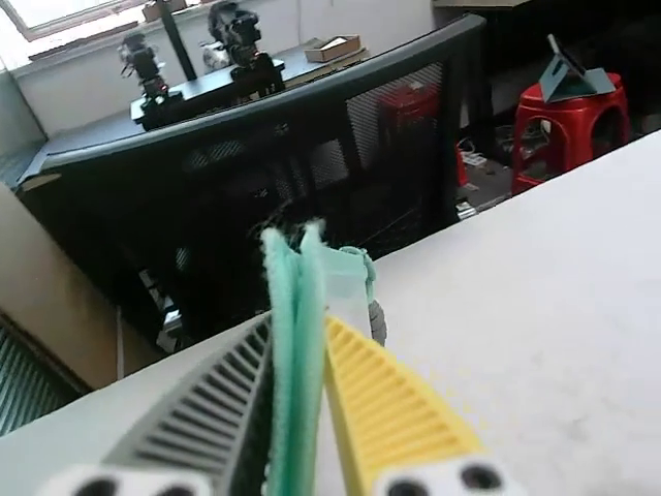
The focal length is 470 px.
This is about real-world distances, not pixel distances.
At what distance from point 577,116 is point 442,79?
136.2cm

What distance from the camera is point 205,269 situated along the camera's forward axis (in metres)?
0.636

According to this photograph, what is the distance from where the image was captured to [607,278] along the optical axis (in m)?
0.391

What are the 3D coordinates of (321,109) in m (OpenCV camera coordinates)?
(-0.011, -0.155, 0.516)

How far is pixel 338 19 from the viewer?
7.170ft

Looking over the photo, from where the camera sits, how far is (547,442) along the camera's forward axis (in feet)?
0.954

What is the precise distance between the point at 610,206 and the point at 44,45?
2271mm

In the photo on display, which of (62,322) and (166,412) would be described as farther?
(62,322)

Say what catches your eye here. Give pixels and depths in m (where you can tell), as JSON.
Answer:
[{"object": "pouch", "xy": [290, 277]}, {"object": "red stool", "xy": [563, 109], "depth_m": 1.729}]

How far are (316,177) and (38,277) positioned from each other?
97.8 centimetres

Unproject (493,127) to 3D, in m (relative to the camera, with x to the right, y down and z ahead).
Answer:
(0.871, -0.655, 2.528)

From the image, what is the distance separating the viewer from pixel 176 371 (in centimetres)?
47.2

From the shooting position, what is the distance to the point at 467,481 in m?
0.076

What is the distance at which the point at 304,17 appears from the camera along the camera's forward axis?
2.132 meters

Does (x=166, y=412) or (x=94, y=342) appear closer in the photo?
(x=166, y=412)

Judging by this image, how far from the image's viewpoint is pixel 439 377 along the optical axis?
36.0 cm

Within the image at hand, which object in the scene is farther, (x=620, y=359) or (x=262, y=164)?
(x=262, y=164)

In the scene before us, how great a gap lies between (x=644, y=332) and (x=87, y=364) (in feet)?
4.045
